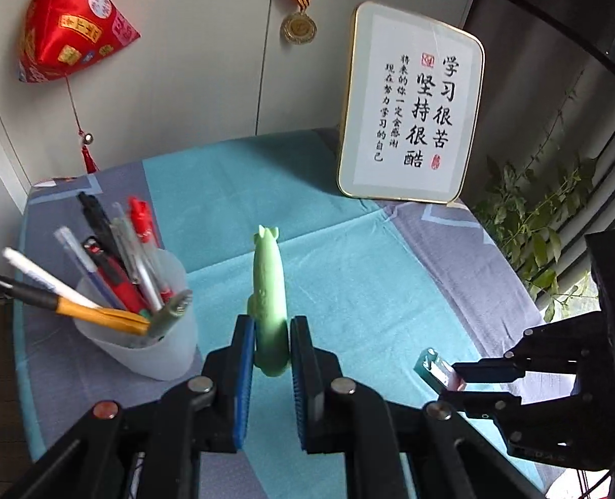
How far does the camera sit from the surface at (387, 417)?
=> Depth: 0.064 metres.
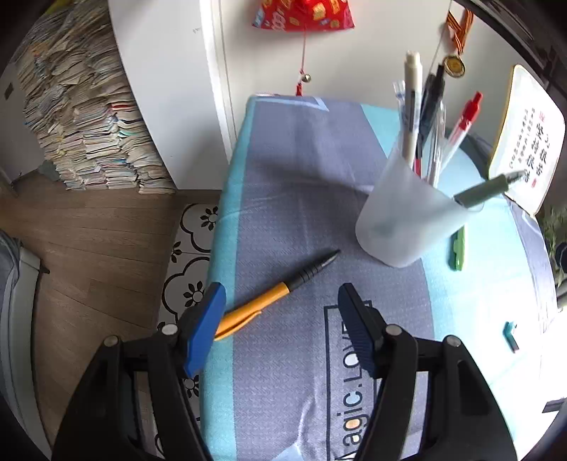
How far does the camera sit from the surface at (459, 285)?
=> Depth: 0.163 metres.
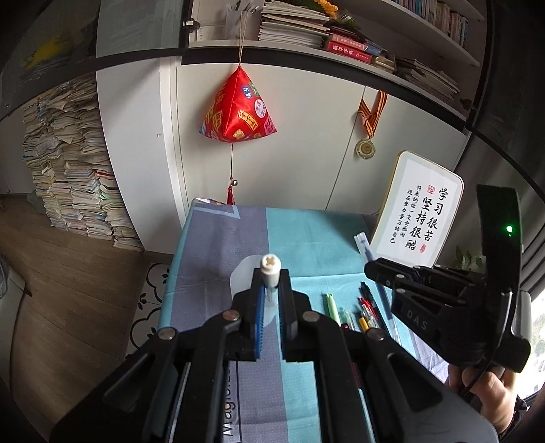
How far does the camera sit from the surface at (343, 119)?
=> Depth: 0.535 metres.
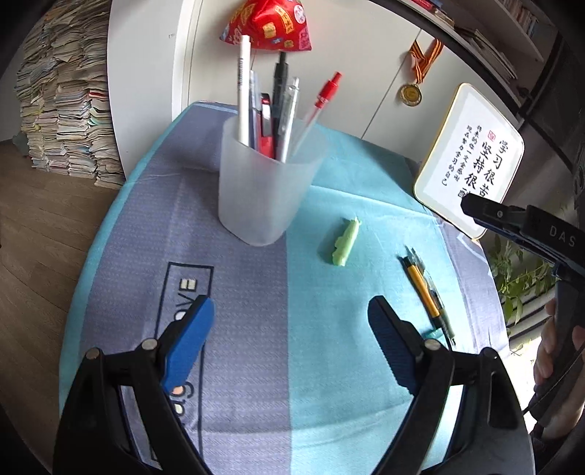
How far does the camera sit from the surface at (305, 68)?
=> Depth: 0.440 metres.
